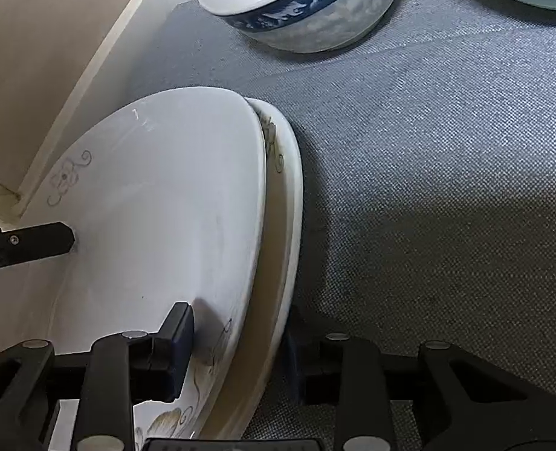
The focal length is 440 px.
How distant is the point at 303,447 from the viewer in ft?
0.196

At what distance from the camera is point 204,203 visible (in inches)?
7.01

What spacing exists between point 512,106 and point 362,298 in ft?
0.316

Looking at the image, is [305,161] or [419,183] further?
[305,161]

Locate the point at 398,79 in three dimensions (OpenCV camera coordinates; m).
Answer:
(0.058, -0.068, 0.201)

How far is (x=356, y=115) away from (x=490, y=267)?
0.099 meters

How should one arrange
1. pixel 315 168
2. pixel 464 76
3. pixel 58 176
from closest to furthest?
pixel 464 76
pixel 315 168
pixel 58 176

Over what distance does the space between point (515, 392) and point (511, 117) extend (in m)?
0.122

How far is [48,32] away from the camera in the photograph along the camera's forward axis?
28.7 cm

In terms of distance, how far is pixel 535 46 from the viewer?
0.533 feet

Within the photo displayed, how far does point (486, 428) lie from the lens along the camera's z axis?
0.061 meters

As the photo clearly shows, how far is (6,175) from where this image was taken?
0.274 m

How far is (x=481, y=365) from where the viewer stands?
0.082 meters

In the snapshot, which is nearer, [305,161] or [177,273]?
[177,273]

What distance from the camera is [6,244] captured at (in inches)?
7.94

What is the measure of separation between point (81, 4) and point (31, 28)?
5.0 cm

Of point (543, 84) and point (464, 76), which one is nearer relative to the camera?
point (543, 84)

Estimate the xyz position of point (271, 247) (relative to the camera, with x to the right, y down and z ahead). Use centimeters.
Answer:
(-0.2, 0.7, 13.9)

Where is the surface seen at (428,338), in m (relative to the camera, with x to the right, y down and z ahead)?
(0.050, 0.037, 0.141)

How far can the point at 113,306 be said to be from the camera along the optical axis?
7.58 inches

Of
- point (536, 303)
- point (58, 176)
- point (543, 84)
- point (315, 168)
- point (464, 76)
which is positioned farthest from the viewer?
point (58, 176)

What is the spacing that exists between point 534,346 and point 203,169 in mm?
139
